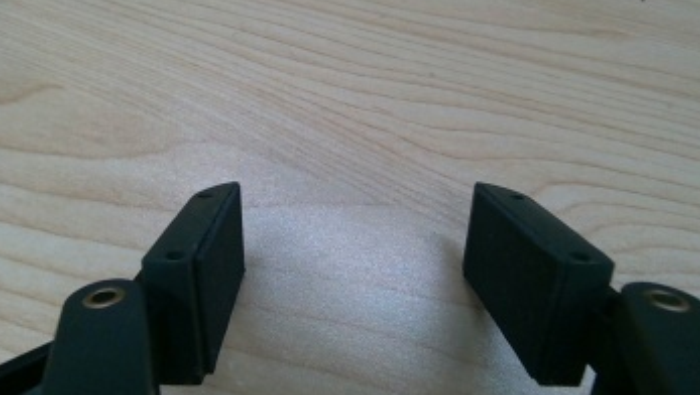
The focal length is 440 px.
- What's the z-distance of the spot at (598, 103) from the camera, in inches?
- about 5.5in
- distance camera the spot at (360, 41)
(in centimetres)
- about 14.9cm
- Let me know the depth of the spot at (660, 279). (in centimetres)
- about 11.3cm
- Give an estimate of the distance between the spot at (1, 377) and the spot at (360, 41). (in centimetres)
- about 13.1cm
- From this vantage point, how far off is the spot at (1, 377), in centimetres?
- about 5.8cm
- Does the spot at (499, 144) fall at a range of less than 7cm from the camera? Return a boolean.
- false
